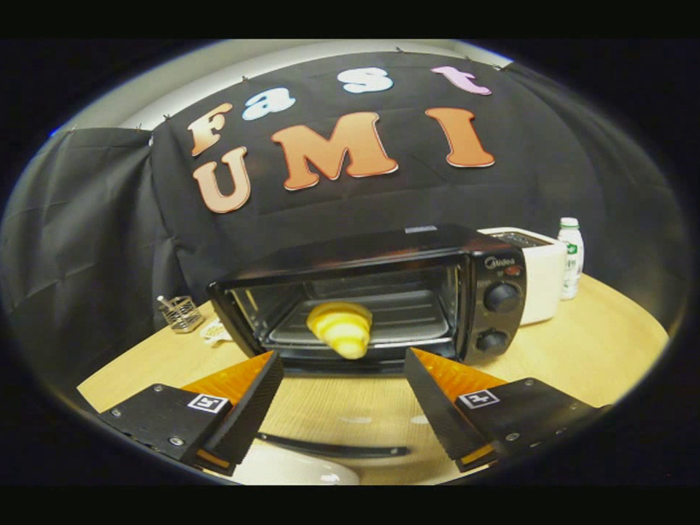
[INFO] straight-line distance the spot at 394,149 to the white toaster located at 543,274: 57.6 cm
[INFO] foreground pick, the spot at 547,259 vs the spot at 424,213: the spot at 547,259
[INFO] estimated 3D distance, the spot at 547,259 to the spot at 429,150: 53.2 cm
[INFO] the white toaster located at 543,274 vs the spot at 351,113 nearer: the white toaster located at 543,274
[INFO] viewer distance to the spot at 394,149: 64.1 cm
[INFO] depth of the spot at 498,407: 6.4 cm
